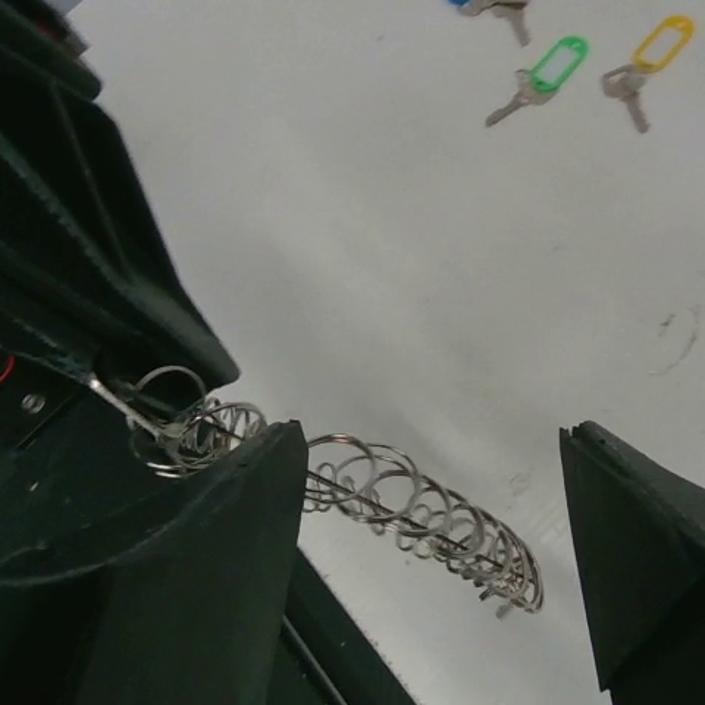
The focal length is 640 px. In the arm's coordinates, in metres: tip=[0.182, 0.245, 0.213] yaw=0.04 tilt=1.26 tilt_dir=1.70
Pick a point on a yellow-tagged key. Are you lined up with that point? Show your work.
Yellow-tagged key: at (642, 62)
Where the gripper would land if it went straight down: (535, 526)
Error right in the picture ≈ 0.086 m
Error up in the picture ≈ 0.291 m
Picture right, in the arm's axes = (cos(yaw), sin(yaw)) = (cos(0.04), sin(0.04)) = (0.999, 0.040)
Picture up, in the arm's axes = (-sin(yaw), cos(yaw)) = (-0.040, 0.999)
Move = error right × picture right + error up × picture up = 0.086 × (0.999, 0.040) + 0.291 × (-0.040, 0.999) = (0.074, 0.294) m
New position = tip + move = (0.182, 0.245) + (0.074, 0.294) = (0.256, 0.539) m
Distance to move = √(0.074² + 0.294²) = 0.303 m
Lined up (within 0.02 m)? 0.303 ≥ 0.02, so no
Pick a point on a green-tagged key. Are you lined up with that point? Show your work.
Green-tagged key: at (539, 81)
Where the gripper would land if it went straight down: (535, 526)
Error right in the picture ≈ 0.019 m
Error up in the picture ≈ 0.288 m
Picture right, in the arm's axes = (cos(yaw), sin(yaw)) = (cos(0.04), sin(0.04)) = (0.999, 0.040)
Picture up, in the arm's axes = (-sin(yaw), cos(yaw)) = (-0.040, 0.999)
Move = error right × picture right + error up × picture up = 0.019 × (0.999, 0.040) + 0.288 × (-0.040, 0.999) = (0.007, 0.288) m
New position = tip + move = (0.182, 0.245) + (0.007, 0.288) = (0.189, 0.533) m
Distance to move = √(0.007² + 0.288²) = 0.288 m
Lined up (within 0.02 m)? 0.288 ≥ 0.02, so no
